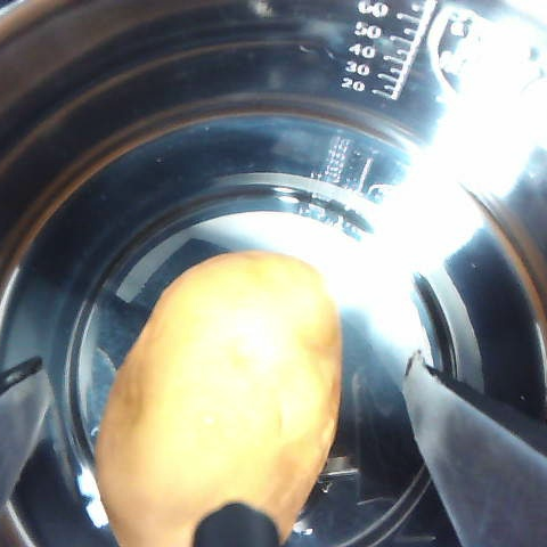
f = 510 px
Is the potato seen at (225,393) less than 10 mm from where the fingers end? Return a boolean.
False

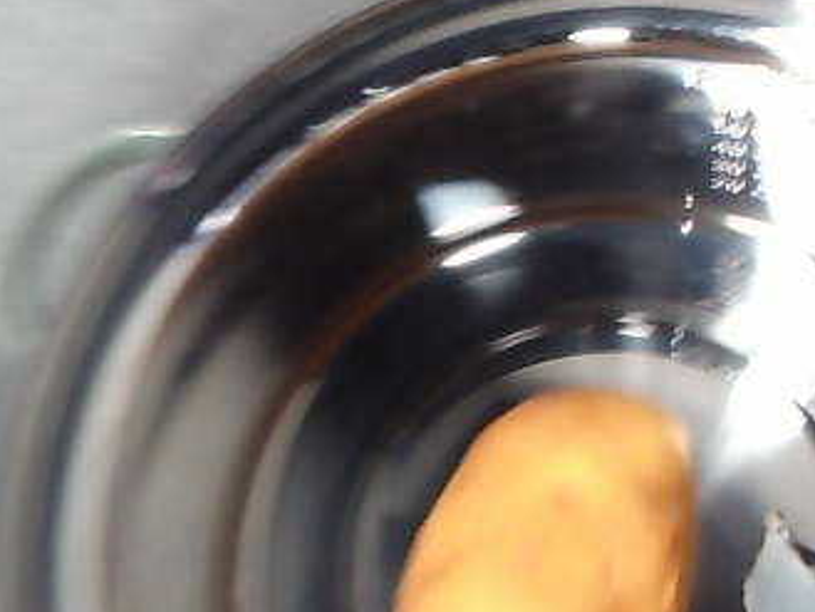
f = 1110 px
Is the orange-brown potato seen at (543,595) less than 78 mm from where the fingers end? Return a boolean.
False

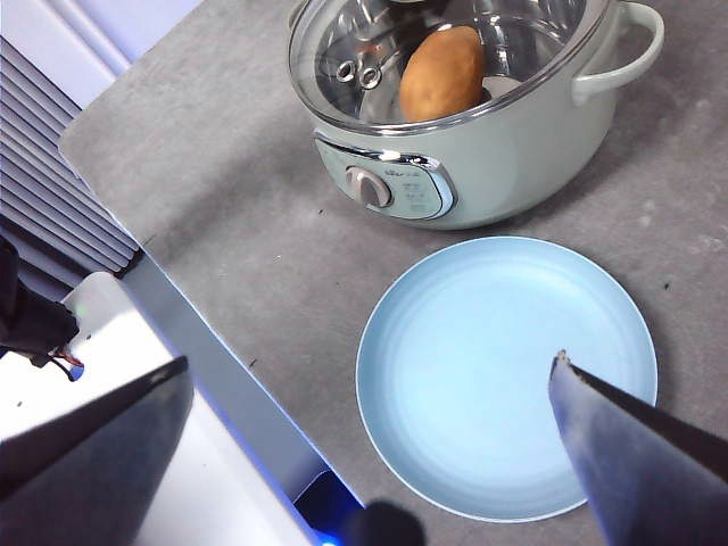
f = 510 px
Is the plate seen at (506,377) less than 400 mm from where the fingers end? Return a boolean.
True

